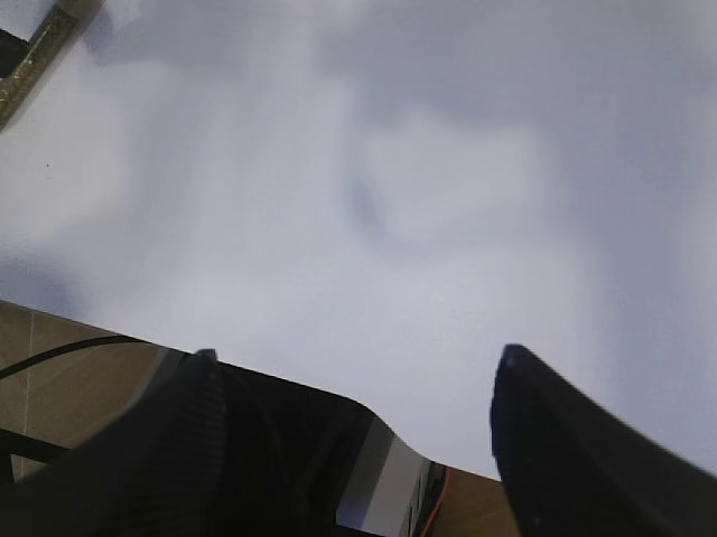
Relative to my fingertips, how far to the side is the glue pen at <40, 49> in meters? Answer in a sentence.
Laterally, the glue pen at <40, 49> lies away from the gripper tips by 0.18 metres to the left.
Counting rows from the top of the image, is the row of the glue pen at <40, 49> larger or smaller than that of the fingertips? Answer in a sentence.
The row number is smaller for the glue pen at <40, 49>.
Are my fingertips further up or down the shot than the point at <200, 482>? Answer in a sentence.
The fingertips are further up in the shot.
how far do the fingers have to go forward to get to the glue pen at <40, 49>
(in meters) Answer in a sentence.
The axial distance from the jaws to the glue pen at <40, 49> is 0.25 metres.
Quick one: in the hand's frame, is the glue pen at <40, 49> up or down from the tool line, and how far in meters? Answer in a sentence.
Measured in the wrist cam image, the glue pen at <40, 49>'s vertical distance from the end effector's aim line is 0.04 metres up.
